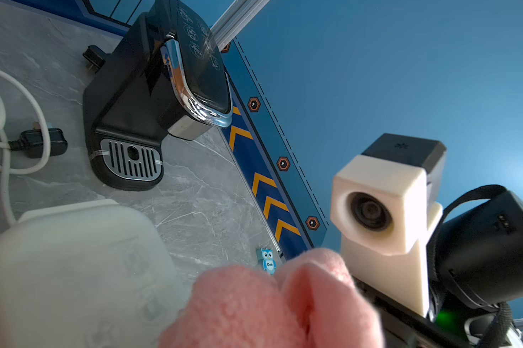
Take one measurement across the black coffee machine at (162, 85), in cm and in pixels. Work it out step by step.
True size ≈ 26.0 cm
Opposite edges: (86, 142), (216, 45)
Size in the image = √((216 - 86)² + (142 - 45)²) = 162 px
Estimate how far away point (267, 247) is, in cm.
68.6
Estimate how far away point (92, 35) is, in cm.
49.4
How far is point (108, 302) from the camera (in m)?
0.14
